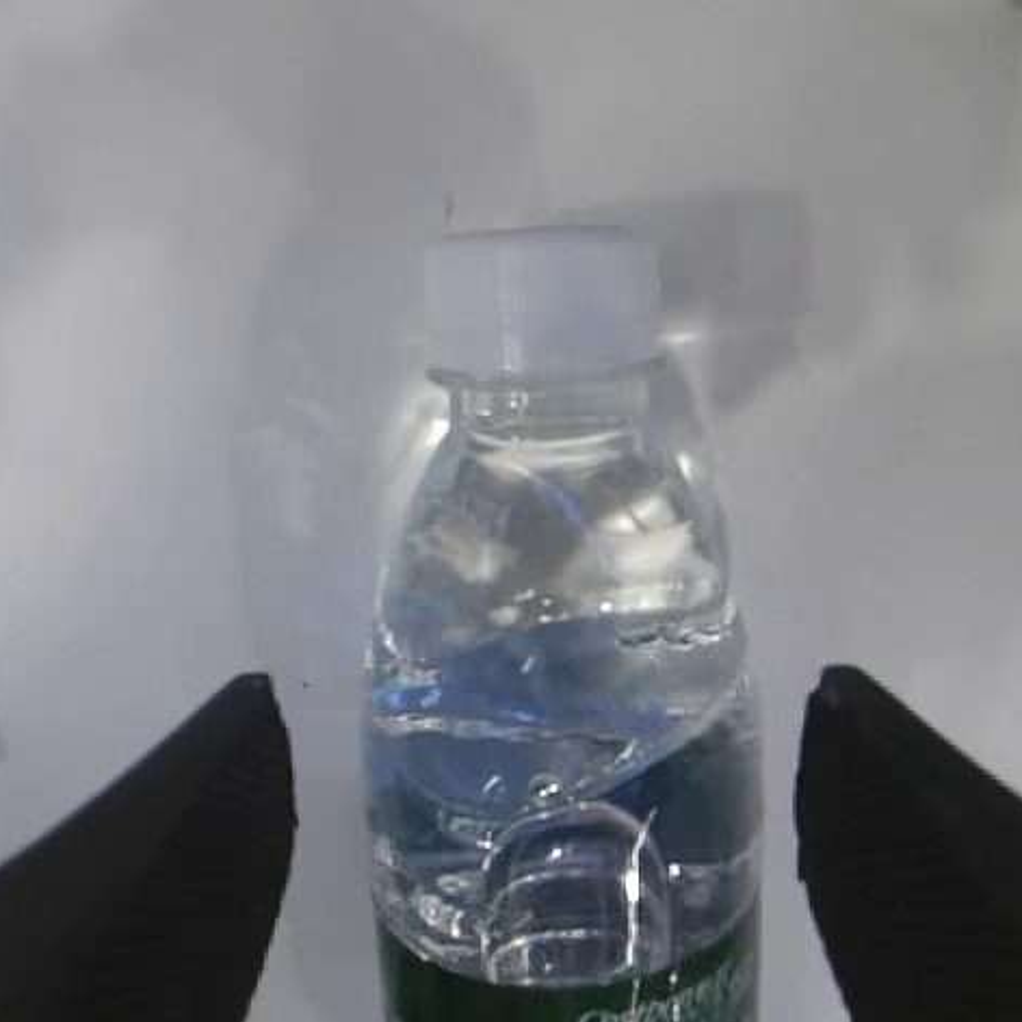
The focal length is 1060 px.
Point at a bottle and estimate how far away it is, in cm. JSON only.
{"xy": [561, 735], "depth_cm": 13.7}
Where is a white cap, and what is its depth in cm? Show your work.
Location: (542, 302)
Edge pixels: (427, 305), (659, 299)
Apparent span = sqrt((659 - 427)^2 + (305 - 299)^2) = 232 px
Actual span ≈ 3.8 cm
Distance from the camera = focal length * actual span / apparent span = 1060 * 3.8 / 232 = 17.4 cm
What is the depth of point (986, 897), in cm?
7.5
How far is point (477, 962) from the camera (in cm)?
14.3
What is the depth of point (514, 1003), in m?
0.142
